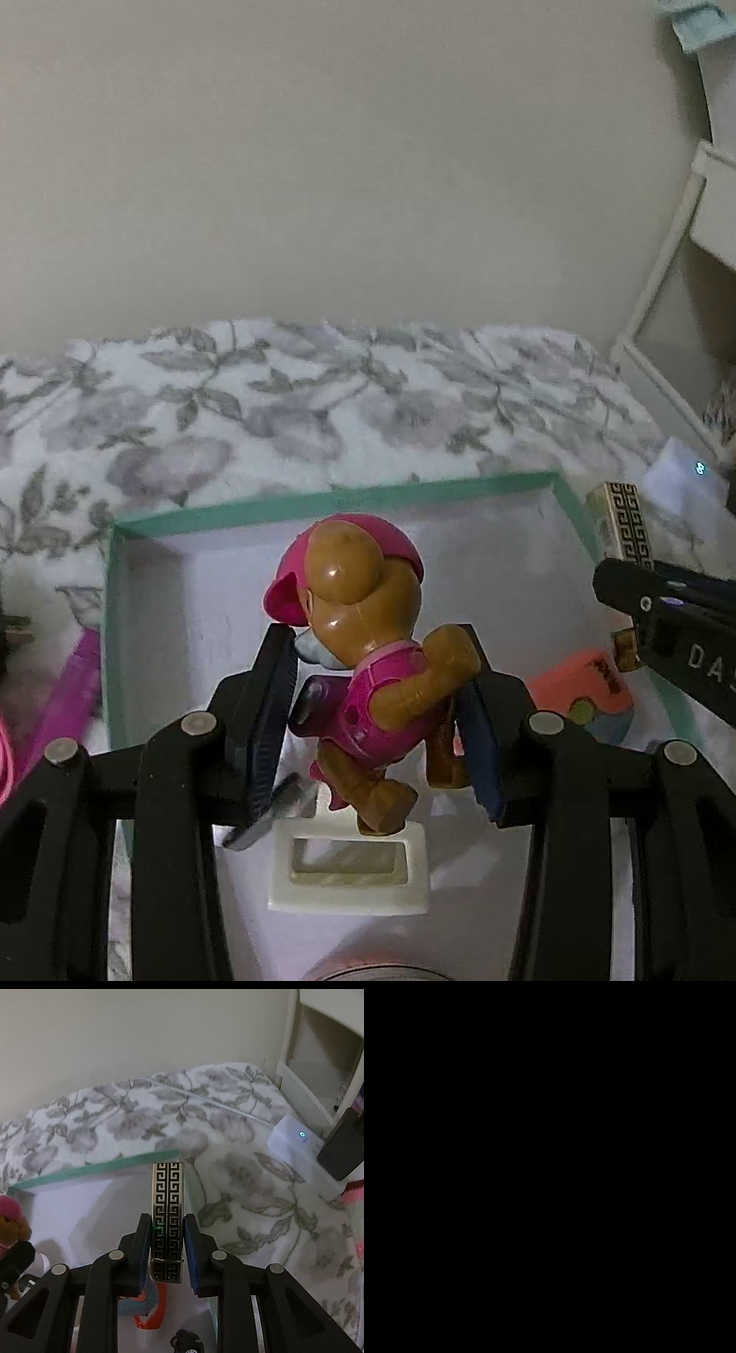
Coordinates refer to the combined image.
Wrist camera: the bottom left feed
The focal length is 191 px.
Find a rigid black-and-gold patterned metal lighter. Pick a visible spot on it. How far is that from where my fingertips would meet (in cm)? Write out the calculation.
Where the fingertips would meet: at (166, 1221), depth ~ 12.9 cm
Rigid black-and-gold patterned metal lighter: at (167, 1214), depth ~ 11.6 cm
Forward = object depth - fingertip depth = 11.6 - 12.9 = -1.3 cm
Right of the fingertips ~ 0.0 cm
Down from the fingertips ~ -0.9 cm
Straight-line distance = sqrt(forward**2 + right**2 + down**2) = sqrt((-1.3)**2 + 0.0**2 + (-0.9)**2) = 1.6 cm
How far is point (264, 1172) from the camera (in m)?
0.196
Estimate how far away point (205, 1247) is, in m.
0.088
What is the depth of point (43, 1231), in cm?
18.6
